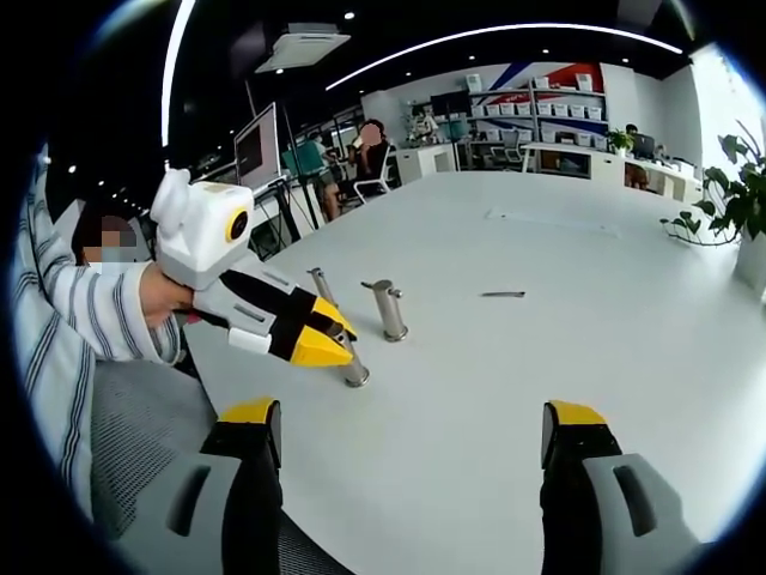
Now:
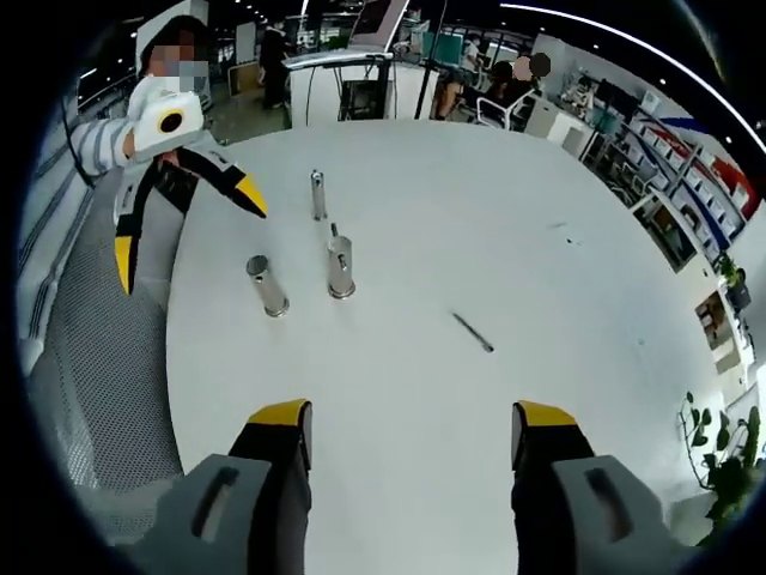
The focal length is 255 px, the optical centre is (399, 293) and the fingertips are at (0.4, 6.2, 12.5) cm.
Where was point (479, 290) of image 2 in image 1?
[483, 274]
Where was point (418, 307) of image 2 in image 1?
[458, 306]
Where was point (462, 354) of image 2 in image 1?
[511, 311]
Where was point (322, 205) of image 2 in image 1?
[330, 293]
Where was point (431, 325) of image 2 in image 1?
[477, 309]
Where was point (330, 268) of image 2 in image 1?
[382, 316]
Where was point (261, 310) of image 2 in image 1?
[346, 388]
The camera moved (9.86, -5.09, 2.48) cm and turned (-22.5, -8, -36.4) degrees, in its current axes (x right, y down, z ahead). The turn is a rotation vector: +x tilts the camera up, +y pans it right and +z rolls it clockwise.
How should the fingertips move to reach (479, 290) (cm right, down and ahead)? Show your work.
In image 1: (483, 274)
Lens distortion: small
Corrected for the turn = (483, 274) rotated by (22.5, 8, 36.4) degrees = (557, 244)
Disparity in x = 557 - 479 = 78 px
Pixels from centre = 557 - 399 = 158 px
Depth = (focal length * move right - pixels from centre * move ahead) / disparity = (255 * 9.86 - 158 * 2.48) / 78 = (2514.3 - 391.84) / 78 = 2122.46 / 78 = 27.2 cm
Right of the camera ~ 8.8 cm
Down from the camera ~ -0.3 cm
Offset = (right, down, depth) - fingertips = (8.8, -0.3, 27.2) - (0.4, 6.2, 12.5) = (8.4, -6.5, 14.7) cm
Would the fingertips close on that exact spot? no
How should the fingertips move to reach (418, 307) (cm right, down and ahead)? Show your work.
In image 1: (458, 306)
Lens distortion: small
Corrected for the turn = (458, 306) rotated by (22.5, 8, 36.4) degrees = (509, 256)
Disparity in x = 509 - 418 = 91 px
Pixels from centre = 509 - 399 = 110 px
Depth = (focal length * move right - pixels from centre * move ahead) / disparity = (255 * 9.86 - 110 * 2.48) / 91 = (2514.3 - 272.8) / 91 = 2241.5 / 91 = 24.6 cm
Right of the camera = (x - centre x) * depth / focal length = (418 - 399) * 24.6 / 255 = 1.8 cm
Down from the camera = (y - centre y) * depth / focal length = (307 - 293) * 24.6 / 255 = 1.4 cm
Offset = (right, down, depth) - fingertips = (1.8, 1.4, 24.6) - (0.4, 6.2, 12.5) = (1.4, -4.8, 12.1) cm
Would the fingertips close on that exact spot? no
